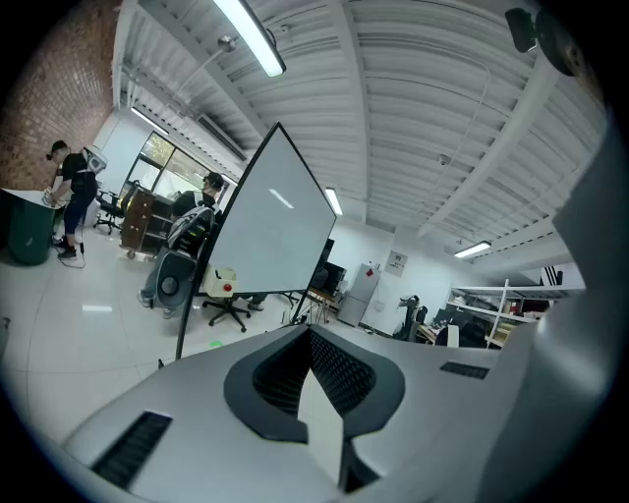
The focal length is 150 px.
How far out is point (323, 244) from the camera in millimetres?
1627

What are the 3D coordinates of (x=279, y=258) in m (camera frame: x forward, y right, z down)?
(1.033, -0.224, 0.088)

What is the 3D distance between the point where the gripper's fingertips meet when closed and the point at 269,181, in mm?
774

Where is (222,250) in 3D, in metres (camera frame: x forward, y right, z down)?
(0.629, -0.409, 0.017)

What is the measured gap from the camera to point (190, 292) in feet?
1.753

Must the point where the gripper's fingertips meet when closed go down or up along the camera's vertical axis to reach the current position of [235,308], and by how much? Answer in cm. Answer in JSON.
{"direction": "down", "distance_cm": 80.4}

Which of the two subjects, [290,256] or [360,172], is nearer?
[290,256]

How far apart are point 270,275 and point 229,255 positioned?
1.255ft

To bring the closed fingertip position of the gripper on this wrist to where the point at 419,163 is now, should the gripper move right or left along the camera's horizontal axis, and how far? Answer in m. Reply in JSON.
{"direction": "right", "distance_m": 1.505}

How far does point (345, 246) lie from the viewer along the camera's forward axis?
419.6cm

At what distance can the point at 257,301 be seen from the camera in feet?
7.722

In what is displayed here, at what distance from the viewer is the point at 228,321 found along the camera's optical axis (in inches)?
65.33

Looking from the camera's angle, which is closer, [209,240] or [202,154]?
[209,240]

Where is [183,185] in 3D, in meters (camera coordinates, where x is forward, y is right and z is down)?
(3.880, -4.294, -2.056)

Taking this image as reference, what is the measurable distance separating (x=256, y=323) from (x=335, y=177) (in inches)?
122.37

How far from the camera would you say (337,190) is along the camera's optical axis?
354.4 cm

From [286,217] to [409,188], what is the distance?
2458mm

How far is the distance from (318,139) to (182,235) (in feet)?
7.504

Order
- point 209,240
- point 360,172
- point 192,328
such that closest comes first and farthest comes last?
point 209,240, point 192,328, point 360,172

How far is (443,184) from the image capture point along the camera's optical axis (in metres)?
1.745

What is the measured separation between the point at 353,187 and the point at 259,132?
2155mm

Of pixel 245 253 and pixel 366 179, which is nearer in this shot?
pixel 245 253

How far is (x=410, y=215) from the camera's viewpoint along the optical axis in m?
3.131

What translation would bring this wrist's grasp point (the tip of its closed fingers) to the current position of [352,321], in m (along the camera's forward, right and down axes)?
(3.300, 1.006, 1.825)

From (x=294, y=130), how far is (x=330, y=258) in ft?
10.482

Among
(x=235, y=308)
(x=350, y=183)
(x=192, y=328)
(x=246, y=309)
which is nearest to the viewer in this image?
(x=192, y=328)

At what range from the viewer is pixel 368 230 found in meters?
4.198
